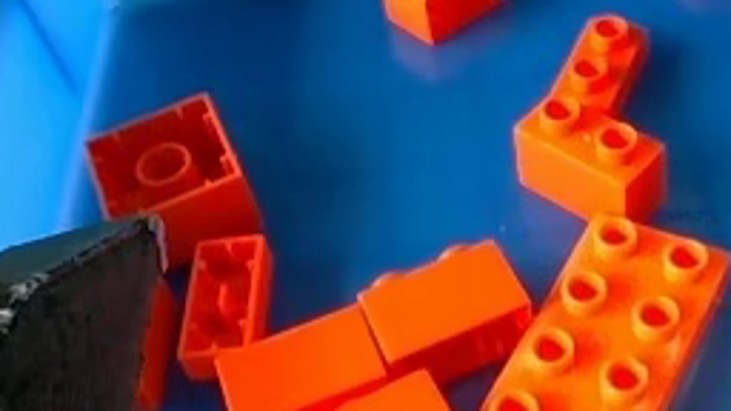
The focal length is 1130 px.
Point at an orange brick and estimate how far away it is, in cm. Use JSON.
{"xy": [583, 392], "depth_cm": 20.5}
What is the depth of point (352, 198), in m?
0.257
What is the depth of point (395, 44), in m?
0.295
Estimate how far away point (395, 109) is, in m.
0.277
